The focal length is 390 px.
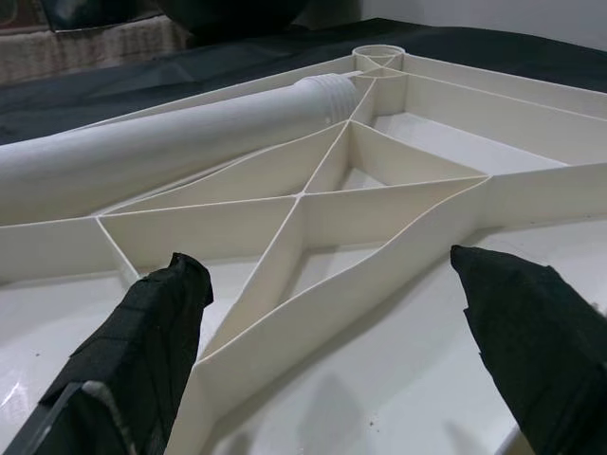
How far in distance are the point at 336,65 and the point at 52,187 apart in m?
0.289

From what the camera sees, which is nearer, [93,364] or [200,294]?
[93,364]

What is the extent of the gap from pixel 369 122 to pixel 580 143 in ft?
0.499

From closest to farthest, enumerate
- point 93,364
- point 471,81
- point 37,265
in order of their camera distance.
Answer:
point 93,364 → point 37,265 → point 471,81

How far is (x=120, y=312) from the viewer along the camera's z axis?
0.071 metres

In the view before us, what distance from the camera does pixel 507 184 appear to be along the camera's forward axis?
0.645ft

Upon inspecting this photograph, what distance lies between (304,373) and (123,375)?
3.54 inches

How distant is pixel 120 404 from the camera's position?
0.060 m

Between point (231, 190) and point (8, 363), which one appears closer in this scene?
point (8, 363)

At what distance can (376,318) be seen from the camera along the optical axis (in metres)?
0.159

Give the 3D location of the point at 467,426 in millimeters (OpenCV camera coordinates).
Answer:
(50, 65, 121)

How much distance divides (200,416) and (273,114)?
0.621ft

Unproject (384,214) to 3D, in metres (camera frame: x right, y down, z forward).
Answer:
(0.038, -0.005, 0.197)

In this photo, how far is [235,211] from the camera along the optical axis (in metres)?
0.190

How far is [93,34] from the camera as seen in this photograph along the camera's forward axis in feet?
2.704

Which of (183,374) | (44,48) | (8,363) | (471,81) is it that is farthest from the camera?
(44,48)

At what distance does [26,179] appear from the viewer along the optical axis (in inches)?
7.48

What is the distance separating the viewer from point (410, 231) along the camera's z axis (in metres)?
0.170

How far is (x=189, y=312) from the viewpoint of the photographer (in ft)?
0.287

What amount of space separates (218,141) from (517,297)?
201 mm

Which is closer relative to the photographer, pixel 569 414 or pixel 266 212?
pixel 569 414

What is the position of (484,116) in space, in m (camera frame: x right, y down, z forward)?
(0.138, -0.085, 0.304)

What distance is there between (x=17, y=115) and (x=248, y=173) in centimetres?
33.0
